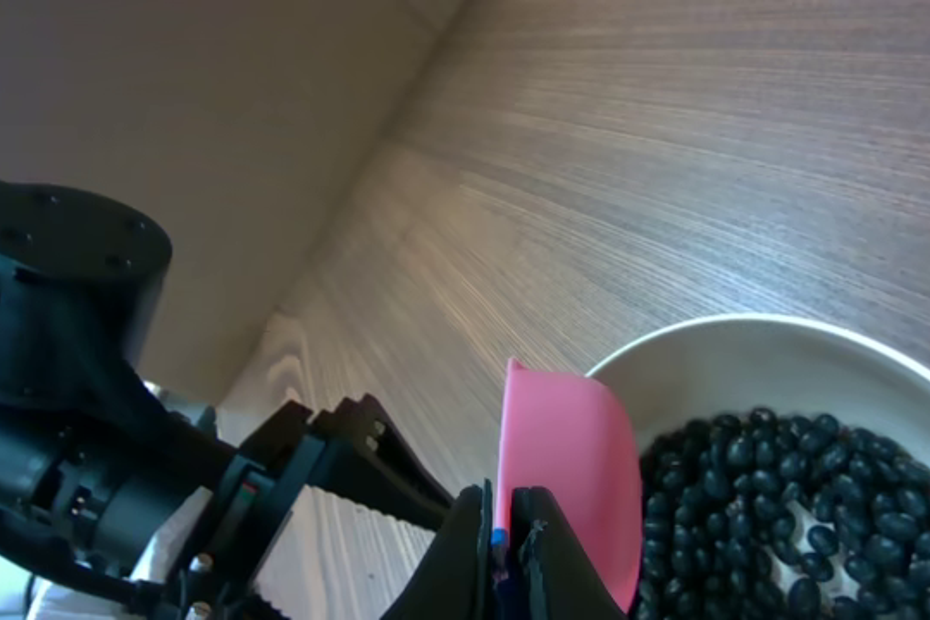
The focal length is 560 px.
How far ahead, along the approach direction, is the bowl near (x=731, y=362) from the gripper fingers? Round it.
~10 cm.
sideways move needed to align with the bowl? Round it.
Right 8 cm.
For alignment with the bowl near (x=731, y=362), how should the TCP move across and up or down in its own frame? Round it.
Right 8 cm; down 3 cm.
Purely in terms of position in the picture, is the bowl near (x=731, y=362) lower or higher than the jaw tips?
Higher.
